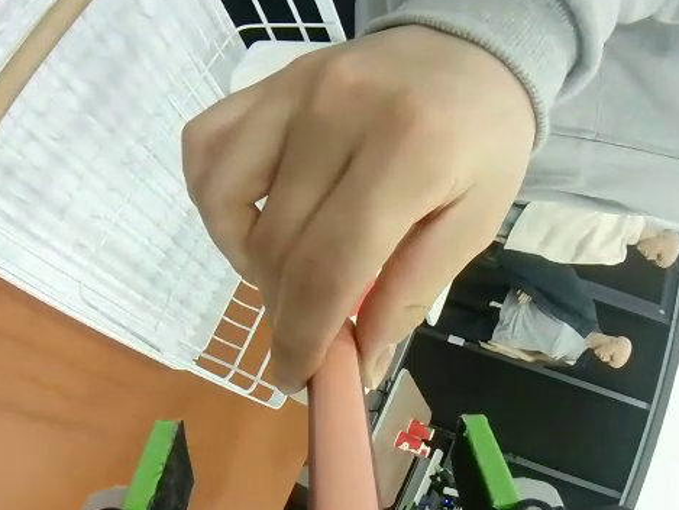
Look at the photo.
The real-world distance between point (74, 289) and point (32, 200) is approximately 9.2 cm.
The distance between the lens and point (19, 283) is 34.2 cm.
Of point (32, 200) and point (547, 313), the one in front from the camera's view is point (32, 200).
Measured from the camera, the farther of point (448, 333) and point (152, 36) is point (448, 333).
Measured from the camera, point (74, 289) is 41.1 cm away.
Point (87, 126) appears at a camera distance of 38.2 cm.
